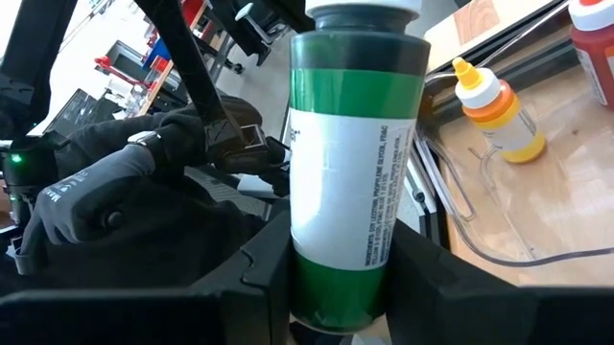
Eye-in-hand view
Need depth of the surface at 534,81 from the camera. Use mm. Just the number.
296

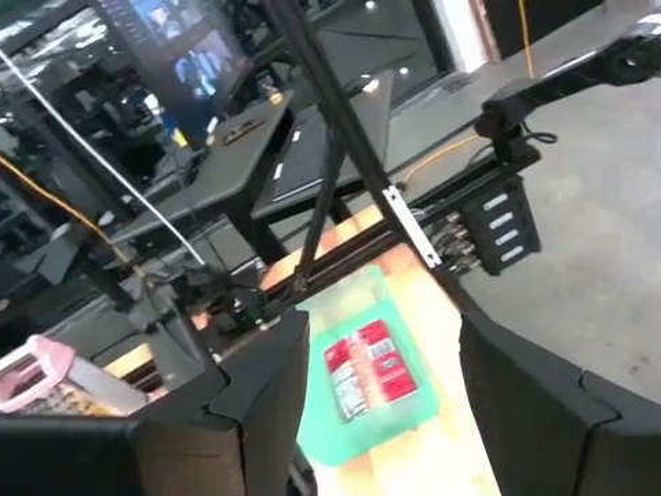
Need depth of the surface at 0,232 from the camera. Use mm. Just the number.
3209

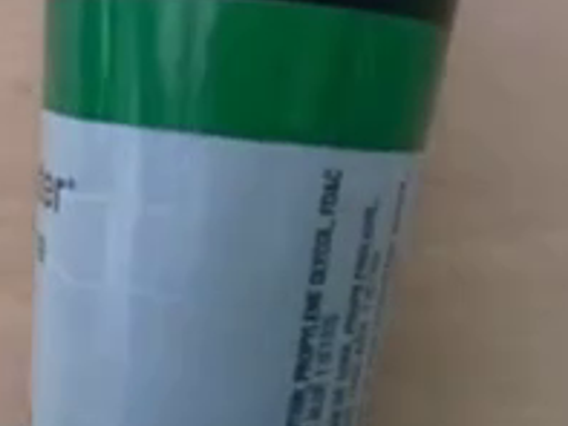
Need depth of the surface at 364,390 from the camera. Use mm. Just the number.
77

